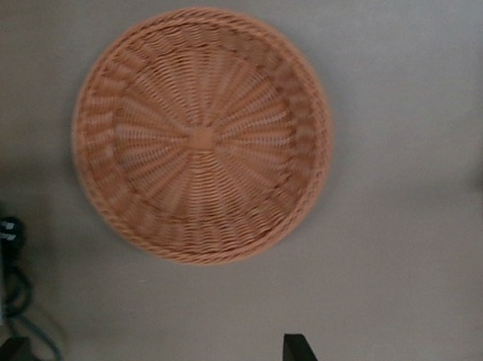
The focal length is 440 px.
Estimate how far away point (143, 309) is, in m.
0.602
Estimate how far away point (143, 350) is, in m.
0.615
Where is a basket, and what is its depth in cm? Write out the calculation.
Location: (200, 134)
Endpoints: (112, 45), (293, 226)
Span in the image = √((293 − 112)² + (226 − 45)²) = 256 px
Actual span ≈ 29.0 cm
Distance = focal length × actual span ÷ span in the image = 440 × 29.0 ÷ 256 = 49.8 cm
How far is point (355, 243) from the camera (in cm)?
57.5
